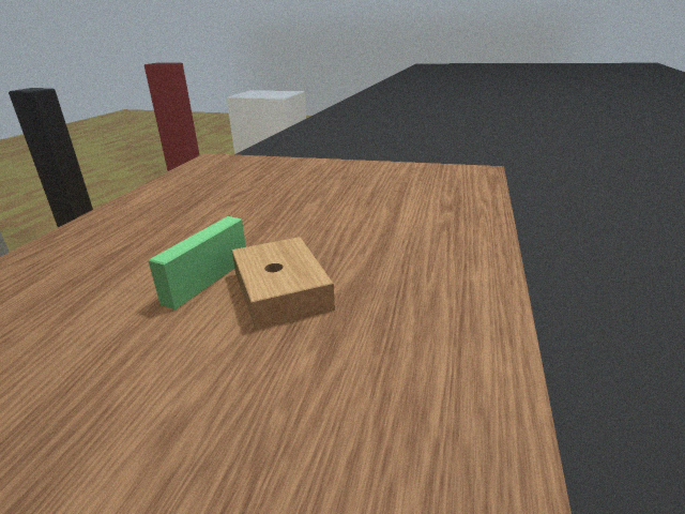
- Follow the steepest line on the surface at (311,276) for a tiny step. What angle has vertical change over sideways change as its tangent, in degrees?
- Roughly 0 deg
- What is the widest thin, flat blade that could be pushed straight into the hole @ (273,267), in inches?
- Roughly 0.4 inches
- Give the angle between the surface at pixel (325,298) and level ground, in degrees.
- Roughly 90 deg
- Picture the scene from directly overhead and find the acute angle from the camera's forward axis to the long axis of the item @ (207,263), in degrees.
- Roughly 28 deg
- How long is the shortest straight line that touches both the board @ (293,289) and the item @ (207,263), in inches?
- Roughly 0.2 inches
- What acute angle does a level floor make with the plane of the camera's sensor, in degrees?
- Roughly 62 deg
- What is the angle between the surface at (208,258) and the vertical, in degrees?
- Roughly 0 deg
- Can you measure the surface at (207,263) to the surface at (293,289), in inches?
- Roughly 2.6 inches
